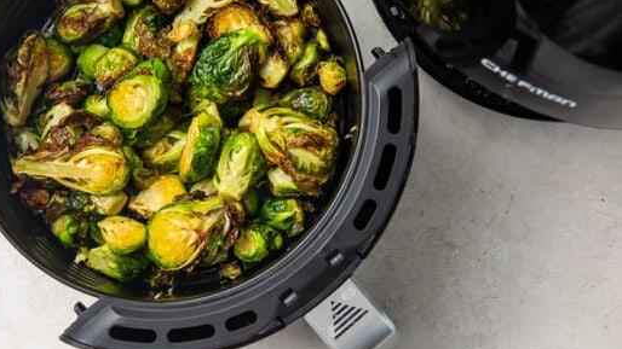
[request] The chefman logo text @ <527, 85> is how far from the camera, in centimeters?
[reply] 46.0 centimeters
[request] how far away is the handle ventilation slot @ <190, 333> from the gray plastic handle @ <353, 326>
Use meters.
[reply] 0.087 meters
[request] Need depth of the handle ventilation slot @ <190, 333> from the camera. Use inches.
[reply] 20.9 inches
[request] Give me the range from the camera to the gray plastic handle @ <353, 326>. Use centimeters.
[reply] 55.5 centimeters
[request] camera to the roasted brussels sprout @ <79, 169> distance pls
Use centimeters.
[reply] 56.2 centimeters
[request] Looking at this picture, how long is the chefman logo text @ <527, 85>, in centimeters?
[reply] 4.5 centimeters
